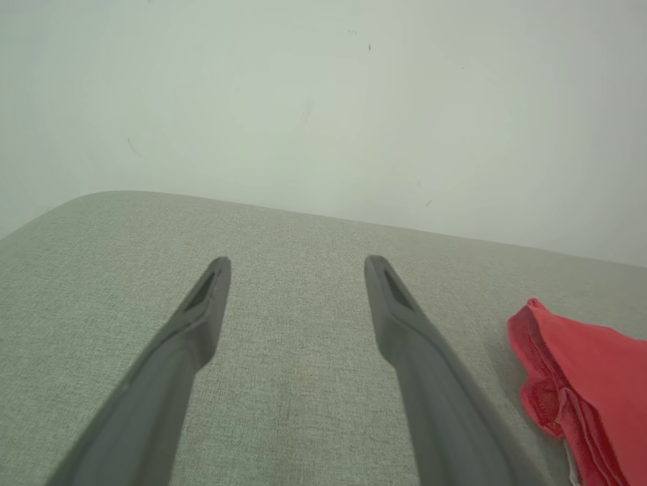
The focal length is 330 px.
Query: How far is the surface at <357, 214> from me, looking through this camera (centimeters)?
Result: It's roughly 67.8 cm from the lens.
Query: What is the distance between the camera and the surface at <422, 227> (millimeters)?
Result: 704 mm, roughly.
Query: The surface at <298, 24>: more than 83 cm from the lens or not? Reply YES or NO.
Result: NO
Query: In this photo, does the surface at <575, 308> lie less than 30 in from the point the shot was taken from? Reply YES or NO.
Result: YES
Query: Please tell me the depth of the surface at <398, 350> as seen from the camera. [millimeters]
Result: That's 81 mm.
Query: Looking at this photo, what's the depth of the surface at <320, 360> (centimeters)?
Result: I'd say 23.7 cm.
